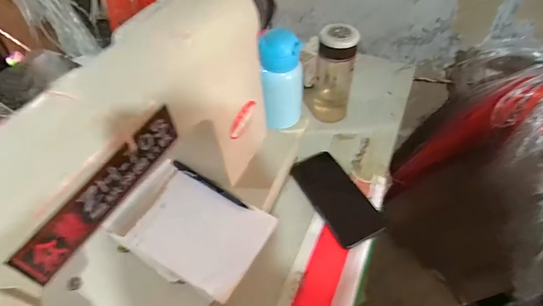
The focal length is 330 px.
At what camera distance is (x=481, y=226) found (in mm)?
783

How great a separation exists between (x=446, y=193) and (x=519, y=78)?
1.108 ft

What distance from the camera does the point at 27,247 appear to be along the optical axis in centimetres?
22.0

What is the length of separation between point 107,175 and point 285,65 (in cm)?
35.4

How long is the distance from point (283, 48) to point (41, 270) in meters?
0.425

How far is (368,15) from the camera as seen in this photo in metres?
0.804

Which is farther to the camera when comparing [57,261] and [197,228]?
[197,228]

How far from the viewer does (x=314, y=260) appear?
1.539 ft

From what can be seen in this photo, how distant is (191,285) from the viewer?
0.399 metres

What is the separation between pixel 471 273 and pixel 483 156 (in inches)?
12.22

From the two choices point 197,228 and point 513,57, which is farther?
point 513,57

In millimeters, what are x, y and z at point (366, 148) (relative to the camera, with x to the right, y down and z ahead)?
(173, -8, 608)

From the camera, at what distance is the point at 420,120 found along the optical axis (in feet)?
3.189

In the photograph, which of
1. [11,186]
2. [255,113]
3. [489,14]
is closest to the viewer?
[11,186]

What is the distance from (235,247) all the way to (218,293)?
0.059m

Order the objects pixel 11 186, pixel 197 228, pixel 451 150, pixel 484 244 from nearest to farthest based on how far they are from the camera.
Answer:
pixel 11 186
pixel 197 228
pixel 484 244
pixel 451 150

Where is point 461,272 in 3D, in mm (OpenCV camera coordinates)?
(500, 315, 878)

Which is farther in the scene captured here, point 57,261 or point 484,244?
point 484,244

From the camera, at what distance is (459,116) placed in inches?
32.95

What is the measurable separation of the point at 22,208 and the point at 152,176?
0.881 feet

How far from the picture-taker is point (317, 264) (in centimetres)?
46.6

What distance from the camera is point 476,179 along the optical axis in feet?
2.558

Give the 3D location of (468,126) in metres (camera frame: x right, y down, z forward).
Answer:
(0.477, -0.063, 0.805)
